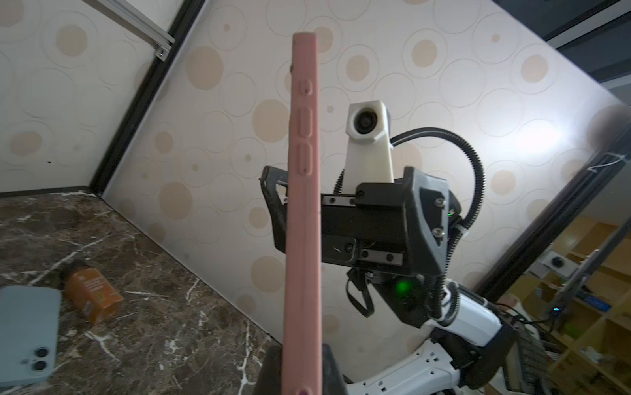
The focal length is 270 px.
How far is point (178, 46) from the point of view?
69.3cm

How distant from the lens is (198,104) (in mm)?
719

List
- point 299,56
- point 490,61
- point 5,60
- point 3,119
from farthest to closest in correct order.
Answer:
point 490,61 > point 3,119 > point 5,60 > point 299,56

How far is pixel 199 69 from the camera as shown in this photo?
71.1cm

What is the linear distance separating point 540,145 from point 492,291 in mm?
353

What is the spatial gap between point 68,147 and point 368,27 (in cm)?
78.4

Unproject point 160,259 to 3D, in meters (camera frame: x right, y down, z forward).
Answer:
(-0.396, 0.148, 0.645)

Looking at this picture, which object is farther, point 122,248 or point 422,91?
point 422,91

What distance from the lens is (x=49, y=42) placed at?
46.0 cm

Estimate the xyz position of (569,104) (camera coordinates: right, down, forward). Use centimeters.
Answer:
(59.2, -20.2, 67.4)

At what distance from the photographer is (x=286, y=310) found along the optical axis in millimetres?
75

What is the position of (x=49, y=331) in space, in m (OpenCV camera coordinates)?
(-0.392, 0.185, 0.356)

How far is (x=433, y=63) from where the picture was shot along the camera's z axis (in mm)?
680

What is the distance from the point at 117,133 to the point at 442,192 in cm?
83.4

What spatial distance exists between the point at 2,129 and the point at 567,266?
121.7 centimetres

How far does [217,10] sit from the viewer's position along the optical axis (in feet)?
2.287

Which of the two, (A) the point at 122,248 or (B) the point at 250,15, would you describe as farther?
(B) the point at 250,15

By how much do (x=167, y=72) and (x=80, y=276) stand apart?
1.737 ft

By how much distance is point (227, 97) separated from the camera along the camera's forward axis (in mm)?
713

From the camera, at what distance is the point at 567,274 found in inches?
25.36

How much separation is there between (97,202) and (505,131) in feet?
3.431

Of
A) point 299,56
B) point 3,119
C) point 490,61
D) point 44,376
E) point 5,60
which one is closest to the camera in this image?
point 299,56
